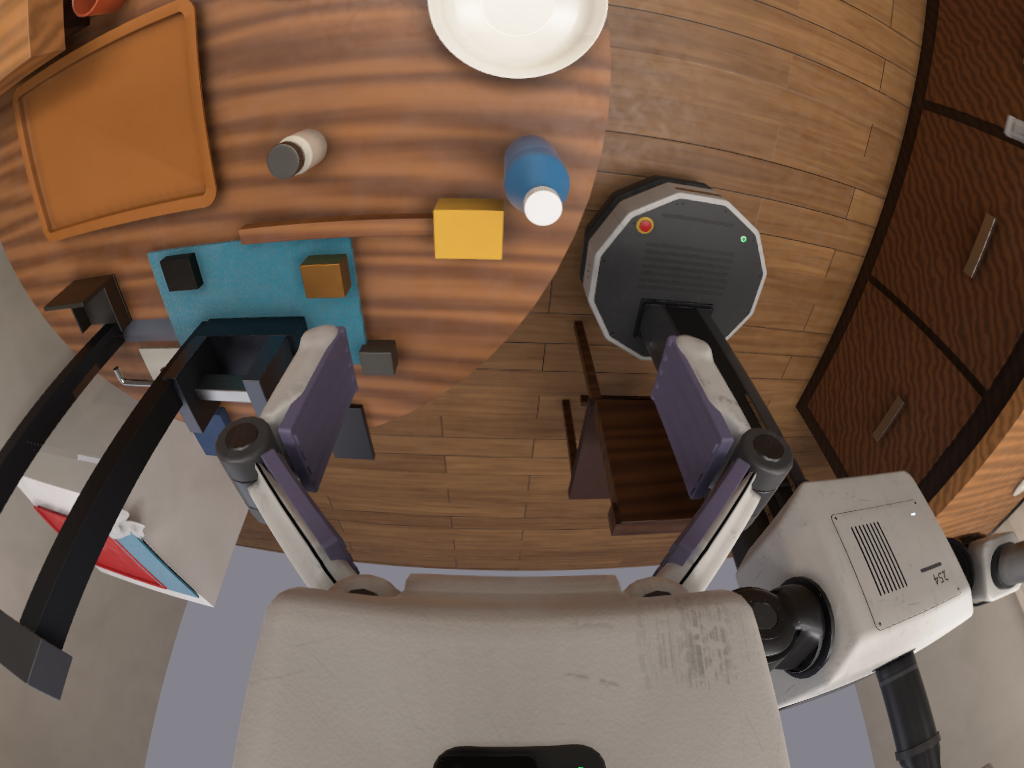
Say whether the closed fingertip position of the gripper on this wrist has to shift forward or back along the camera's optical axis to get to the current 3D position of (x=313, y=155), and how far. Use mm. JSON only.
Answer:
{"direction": "forward", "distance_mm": 339}

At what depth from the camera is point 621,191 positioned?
47.10 inches

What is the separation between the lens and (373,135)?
51.1cm

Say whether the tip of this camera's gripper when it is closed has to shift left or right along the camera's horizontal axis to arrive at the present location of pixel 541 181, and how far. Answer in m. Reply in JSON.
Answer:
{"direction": "right", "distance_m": 0.029}

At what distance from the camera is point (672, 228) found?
3.605 feet

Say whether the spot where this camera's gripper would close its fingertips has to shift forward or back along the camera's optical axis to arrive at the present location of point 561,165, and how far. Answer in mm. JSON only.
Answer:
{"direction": "forward", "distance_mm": 283}

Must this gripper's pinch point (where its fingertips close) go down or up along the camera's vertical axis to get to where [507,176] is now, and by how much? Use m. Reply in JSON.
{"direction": "up", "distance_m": 0.205}

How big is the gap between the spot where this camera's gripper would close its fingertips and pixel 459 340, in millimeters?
604

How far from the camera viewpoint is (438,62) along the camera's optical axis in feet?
1.486

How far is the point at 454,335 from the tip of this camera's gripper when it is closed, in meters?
0.600

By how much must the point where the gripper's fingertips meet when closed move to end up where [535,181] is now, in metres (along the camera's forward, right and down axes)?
(0.257, 0.024, -0.183)

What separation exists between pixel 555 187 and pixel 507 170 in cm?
6.5

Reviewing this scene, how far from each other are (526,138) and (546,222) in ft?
0.638

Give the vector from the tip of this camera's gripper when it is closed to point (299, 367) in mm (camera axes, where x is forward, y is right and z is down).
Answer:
(-27, -54, 3)

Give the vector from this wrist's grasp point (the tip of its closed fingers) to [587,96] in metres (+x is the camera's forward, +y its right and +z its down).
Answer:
(0.348, 0.098, -0.359)

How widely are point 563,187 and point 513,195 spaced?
51mm

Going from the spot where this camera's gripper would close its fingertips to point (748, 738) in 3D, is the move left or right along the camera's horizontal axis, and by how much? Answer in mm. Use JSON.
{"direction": "right", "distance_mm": 30}

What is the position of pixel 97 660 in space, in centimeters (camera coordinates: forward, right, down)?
(132.4, -222.7, 148.6)

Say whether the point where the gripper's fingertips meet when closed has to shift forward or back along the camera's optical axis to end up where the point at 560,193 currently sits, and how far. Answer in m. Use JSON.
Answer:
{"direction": "forward", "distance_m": 0.274}

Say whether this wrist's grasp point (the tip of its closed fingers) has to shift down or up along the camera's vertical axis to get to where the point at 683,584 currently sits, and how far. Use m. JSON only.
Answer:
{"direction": "down", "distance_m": 0.046}
